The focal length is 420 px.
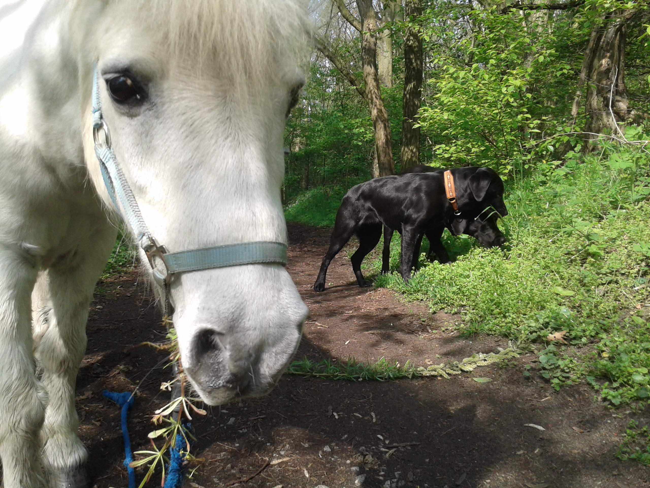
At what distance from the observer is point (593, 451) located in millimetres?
2338

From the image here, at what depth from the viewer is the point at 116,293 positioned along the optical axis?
5605mm

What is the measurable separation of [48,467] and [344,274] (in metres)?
5.28

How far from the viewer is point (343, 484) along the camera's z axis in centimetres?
213

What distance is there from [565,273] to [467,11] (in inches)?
181

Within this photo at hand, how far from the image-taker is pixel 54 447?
2.25 metres

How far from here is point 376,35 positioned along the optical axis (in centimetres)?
1018

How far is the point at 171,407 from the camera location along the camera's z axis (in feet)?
5.57

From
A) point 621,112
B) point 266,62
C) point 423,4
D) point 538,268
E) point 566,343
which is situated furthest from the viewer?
point 423,4

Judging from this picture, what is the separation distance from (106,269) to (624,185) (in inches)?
275

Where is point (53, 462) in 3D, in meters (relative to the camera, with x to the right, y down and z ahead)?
(-1.44, 1.16, 2.22)

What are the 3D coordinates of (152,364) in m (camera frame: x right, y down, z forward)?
(-1.44, 1.00, 3.49)

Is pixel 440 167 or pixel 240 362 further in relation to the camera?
pixel 440 167

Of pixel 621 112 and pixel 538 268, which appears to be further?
pixel 621 112

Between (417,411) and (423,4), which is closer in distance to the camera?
(417,411)

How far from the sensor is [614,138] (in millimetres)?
5078

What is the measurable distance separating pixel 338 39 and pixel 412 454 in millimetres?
13791

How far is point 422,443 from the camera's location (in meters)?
2.50

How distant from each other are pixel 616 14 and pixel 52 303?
7.35 metres

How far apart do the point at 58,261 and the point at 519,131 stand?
681 centimetres

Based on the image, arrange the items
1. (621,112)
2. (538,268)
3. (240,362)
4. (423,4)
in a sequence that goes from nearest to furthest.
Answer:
(240,362), (538,268), (621,112), (423,4)

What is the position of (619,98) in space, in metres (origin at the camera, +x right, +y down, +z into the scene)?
(4.25, -2.09, 6.05)

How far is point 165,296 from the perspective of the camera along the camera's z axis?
1.35 metres
